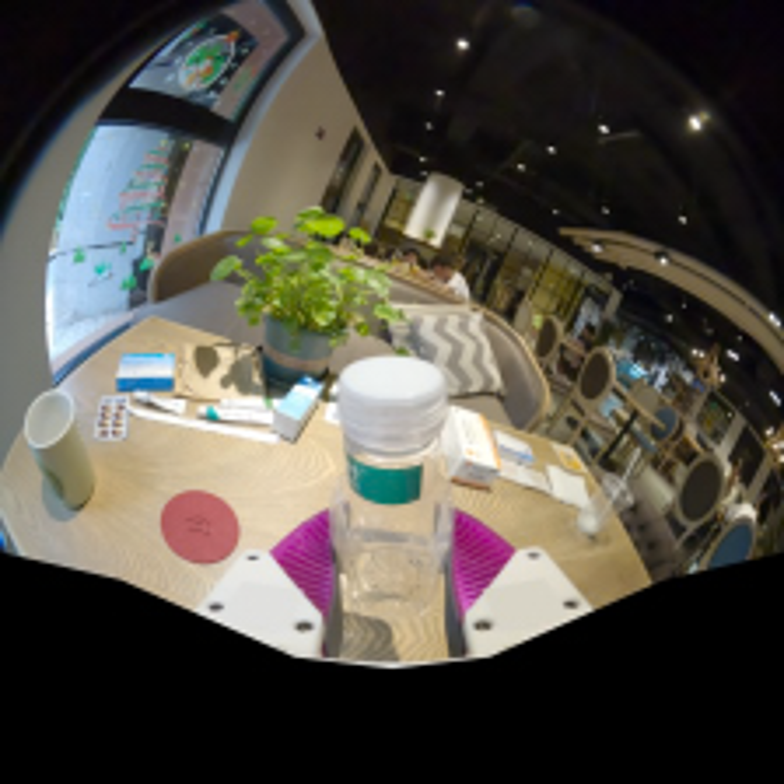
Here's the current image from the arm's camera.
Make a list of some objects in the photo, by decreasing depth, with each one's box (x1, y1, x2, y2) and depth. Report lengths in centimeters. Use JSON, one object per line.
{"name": "round back chair", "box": [536, 315, 564, 368], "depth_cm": 266.9}
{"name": "round back chair", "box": [574, 346, 616, 413], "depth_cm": 212.9}
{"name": "gray chevron pillow", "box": [410, 312, 504, 396], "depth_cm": 131.1}
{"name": "blue and white box", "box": [494, 430, 536, 466], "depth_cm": 58.1}
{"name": "white and orange box", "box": [441, 406, 500, 490], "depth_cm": 46.0}
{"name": "potted green plant", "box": [210, 206, 406, 382], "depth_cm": 42.7}
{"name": "clear drinking glass", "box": [578, 472, 634, 539], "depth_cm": 42.1}
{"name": "blue and white box", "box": [273, 378, 322, 441], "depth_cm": 40.6}
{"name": "blue and white box", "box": [116, 354, 175, 392], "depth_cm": 33.5}
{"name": "red round coaster", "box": [161, 490, 238, 564], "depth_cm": 24.1}

